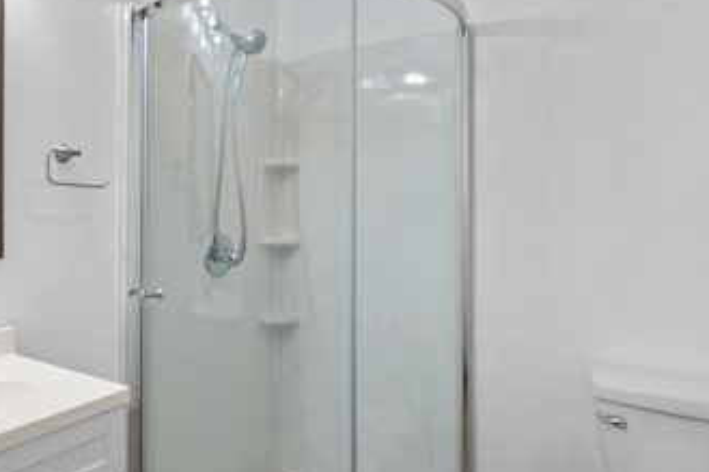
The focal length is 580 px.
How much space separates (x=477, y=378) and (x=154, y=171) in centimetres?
131

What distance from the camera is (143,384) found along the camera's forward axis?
1.82m

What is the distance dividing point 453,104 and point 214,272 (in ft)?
3.17

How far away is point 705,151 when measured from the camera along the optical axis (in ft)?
5.97

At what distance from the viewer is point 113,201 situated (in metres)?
1.73

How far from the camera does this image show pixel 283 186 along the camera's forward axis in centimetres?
185

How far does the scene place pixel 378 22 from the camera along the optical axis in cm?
174

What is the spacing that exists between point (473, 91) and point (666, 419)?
44.1 inches

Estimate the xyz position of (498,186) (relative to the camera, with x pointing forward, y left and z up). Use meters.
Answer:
(2.08, -0.47, 0.18)

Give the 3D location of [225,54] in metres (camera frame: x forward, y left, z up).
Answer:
(1.74, 0.41, 0.57)

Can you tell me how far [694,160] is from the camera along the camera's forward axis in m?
1.83

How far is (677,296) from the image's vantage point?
6.17ft

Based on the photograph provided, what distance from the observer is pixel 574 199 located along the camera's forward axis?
6.51 ft

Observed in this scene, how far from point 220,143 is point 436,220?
747 mm

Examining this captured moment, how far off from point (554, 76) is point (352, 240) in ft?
2.81

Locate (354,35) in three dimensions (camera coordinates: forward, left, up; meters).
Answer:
(1.72, 0.01, 0.60)

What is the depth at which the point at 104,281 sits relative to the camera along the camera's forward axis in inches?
67.6

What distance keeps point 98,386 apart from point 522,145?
151cm
